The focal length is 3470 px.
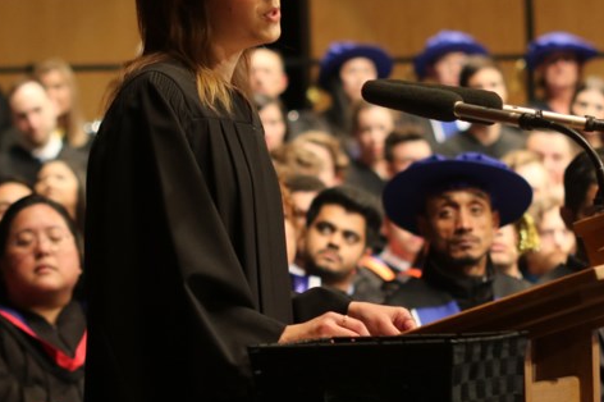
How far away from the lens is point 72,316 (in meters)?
11.7

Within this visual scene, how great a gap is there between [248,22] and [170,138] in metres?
0.36

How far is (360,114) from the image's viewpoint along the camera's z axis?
17.6 m

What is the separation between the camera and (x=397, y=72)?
79.2 feet

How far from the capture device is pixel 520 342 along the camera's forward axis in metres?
5.50

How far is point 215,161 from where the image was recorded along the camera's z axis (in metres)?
5.72

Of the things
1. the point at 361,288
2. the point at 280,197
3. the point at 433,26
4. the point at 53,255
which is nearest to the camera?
the point at 280,197

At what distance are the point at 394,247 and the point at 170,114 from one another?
898cm

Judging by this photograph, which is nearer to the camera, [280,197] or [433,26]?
[280,197]

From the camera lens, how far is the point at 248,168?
230 inches

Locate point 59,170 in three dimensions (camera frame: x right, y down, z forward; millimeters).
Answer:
(-1046, -130, 14981)

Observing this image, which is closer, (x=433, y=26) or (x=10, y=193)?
(x=10, y=193)

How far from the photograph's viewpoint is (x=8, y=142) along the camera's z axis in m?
17.9

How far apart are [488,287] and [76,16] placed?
11.7m

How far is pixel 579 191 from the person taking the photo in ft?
38.2

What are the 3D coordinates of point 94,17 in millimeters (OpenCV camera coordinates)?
(-1424, -1257, 23763)

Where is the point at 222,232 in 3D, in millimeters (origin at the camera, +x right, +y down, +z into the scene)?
(-128, 50, 5572)

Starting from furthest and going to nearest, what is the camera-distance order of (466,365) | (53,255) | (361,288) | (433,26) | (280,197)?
(433,26)
(361,288)
(53,255)
(280,197)
(466,365)

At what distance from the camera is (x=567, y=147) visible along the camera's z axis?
17039mm

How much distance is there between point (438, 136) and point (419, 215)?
6508 mm

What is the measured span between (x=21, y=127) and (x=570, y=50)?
11.7 ft

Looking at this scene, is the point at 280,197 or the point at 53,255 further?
the point at 53,255

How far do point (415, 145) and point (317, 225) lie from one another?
288 cm
